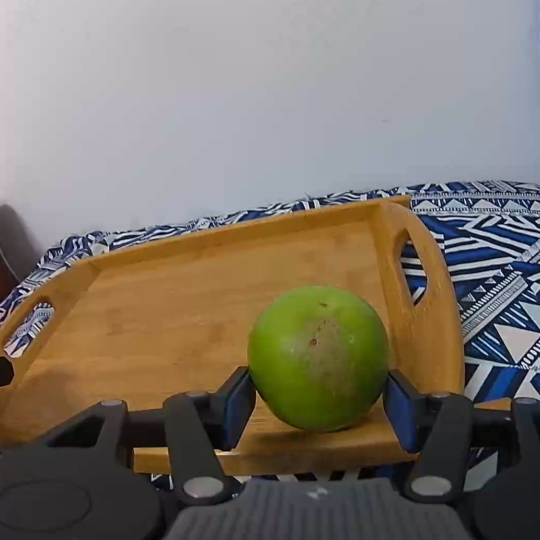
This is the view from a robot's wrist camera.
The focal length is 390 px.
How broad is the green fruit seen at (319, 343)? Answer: roughly 4.6 cm
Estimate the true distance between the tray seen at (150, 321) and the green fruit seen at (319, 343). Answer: Approximately 20.9 cm.
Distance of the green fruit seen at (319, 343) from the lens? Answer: Maybe 11.8 cm.
